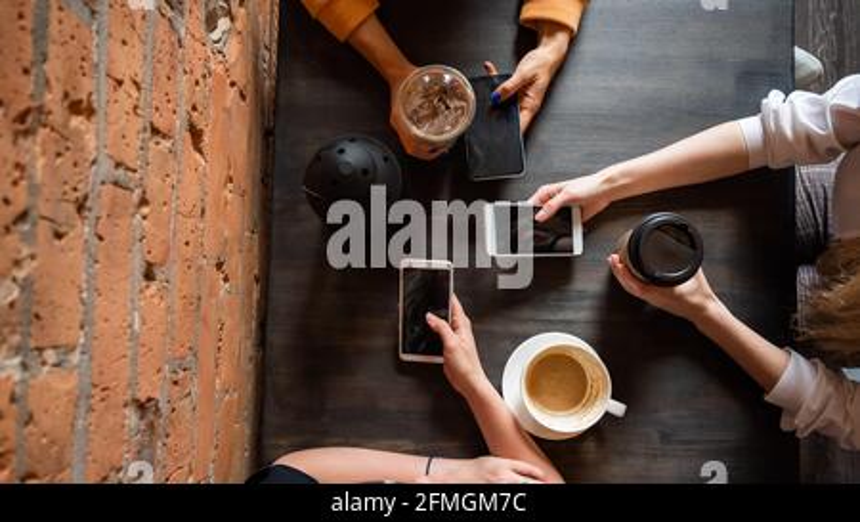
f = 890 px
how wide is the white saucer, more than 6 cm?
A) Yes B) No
A
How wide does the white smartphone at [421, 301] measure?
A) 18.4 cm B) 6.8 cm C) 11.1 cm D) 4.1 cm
B
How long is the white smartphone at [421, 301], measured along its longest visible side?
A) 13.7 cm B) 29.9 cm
A
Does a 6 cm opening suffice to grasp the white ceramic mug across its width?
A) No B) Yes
A
